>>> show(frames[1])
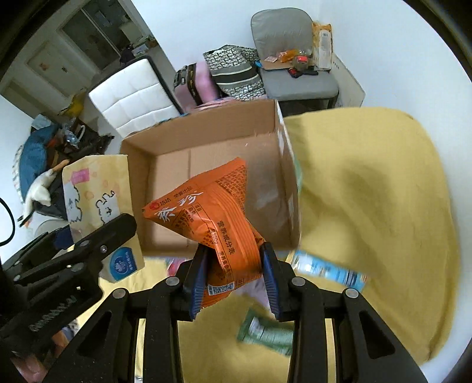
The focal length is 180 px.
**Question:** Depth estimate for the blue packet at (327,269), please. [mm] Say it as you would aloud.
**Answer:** two hundred ninety millimetres

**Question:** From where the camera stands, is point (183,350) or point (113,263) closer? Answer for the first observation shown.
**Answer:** point (113,263)

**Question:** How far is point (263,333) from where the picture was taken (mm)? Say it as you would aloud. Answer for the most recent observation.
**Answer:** two hundred sixty-five millimetres

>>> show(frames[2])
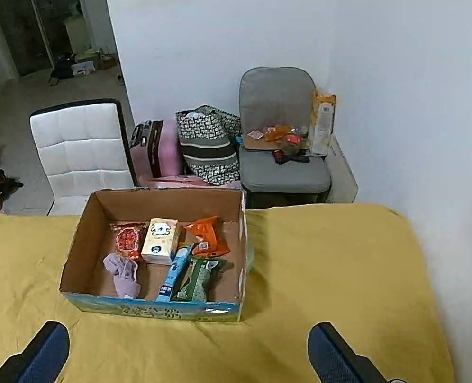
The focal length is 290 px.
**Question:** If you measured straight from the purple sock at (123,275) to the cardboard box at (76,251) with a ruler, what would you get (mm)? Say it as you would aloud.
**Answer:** one hundred fourteen millimetres

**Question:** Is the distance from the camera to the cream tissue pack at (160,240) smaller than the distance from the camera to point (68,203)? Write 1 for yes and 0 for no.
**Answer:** 1

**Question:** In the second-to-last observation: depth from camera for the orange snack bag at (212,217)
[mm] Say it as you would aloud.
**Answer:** one hundred six millimetres

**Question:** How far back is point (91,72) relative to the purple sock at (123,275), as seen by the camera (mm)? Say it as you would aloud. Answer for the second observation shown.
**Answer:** two thousand nine hundred eighty-six millimetres

